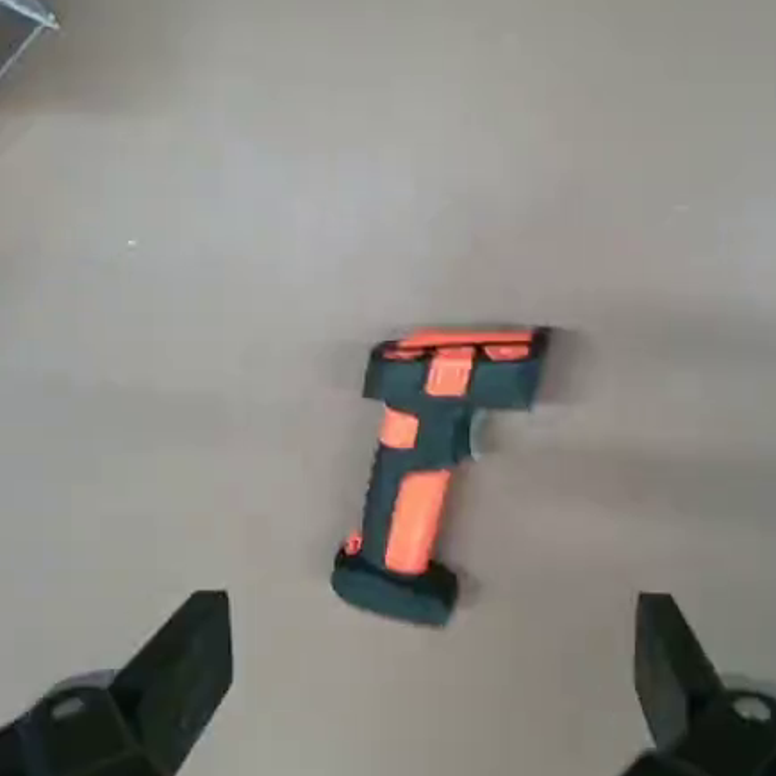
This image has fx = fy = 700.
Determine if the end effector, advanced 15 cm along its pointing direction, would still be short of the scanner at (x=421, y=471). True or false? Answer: True
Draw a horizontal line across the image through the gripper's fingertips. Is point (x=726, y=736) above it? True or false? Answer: False
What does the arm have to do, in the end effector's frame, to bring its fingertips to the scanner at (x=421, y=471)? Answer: Left by 2.7 cm, down by 3.6 cm and forward by 25.1 cm
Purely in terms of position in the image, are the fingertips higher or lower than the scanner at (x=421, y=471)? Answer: Lower
